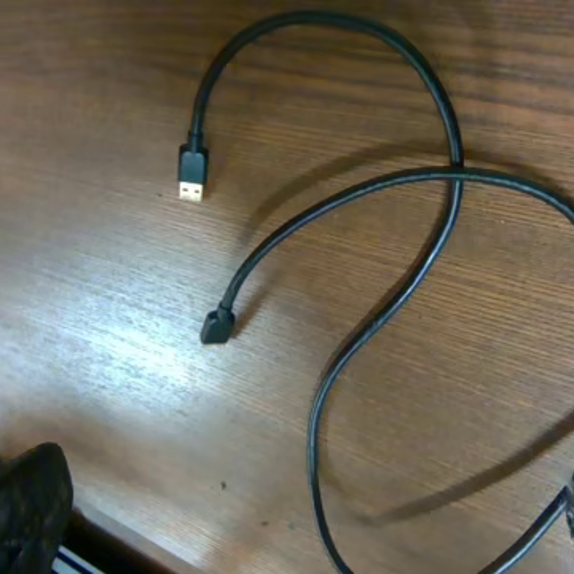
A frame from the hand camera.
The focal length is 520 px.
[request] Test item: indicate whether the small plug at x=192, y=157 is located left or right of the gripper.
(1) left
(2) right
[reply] 1
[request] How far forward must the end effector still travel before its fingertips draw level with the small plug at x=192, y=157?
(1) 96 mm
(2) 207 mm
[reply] 2
